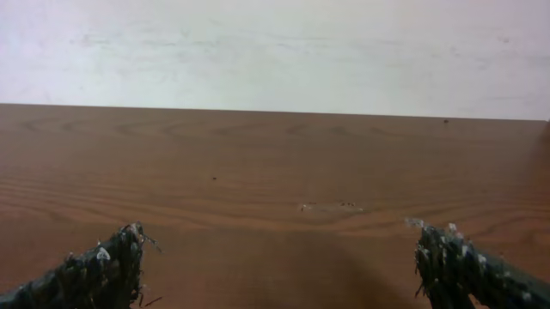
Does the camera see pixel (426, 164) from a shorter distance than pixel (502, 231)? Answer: No.
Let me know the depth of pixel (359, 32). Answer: From the look of it, pixel (359, 32) is 53 centimeters from the camera.
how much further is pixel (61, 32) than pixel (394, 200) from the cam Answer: Pixel (61, 32) is more remote from the camera than pixel (394, 200) by 19 centimeters.
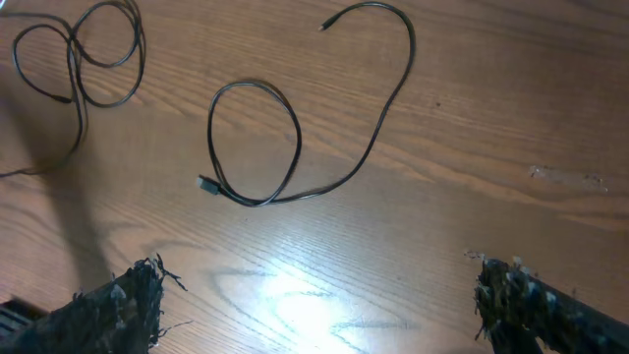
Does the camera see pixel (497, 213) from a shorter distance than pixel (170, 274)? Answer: Yes.
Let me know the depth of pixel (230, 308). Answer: From the look of it, pixel (230, 308) is 46 centimeters from the camera.
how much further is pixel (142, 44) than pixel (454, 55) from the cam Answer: Pixel (142, 44) is more remote from the camera than pixel (454, 55) by 10 centimeters.
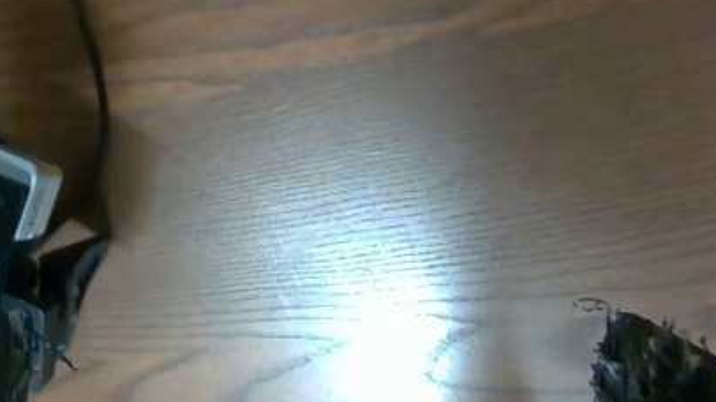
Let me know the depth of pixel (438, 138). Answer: From the look of it, pixel (438, 138) is 34 centimeters from the camera.
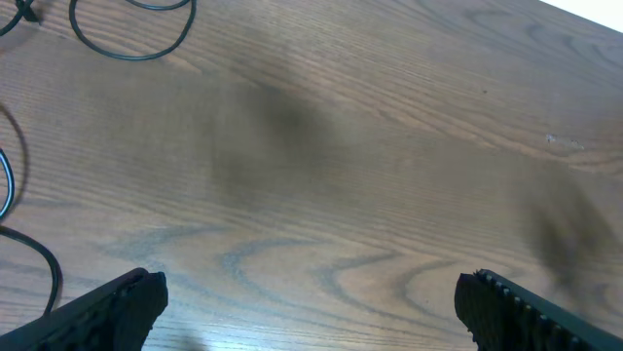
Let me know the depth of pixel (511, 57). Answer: From the look of it, pixel (511, 57) is 55 centimeters from the camera.
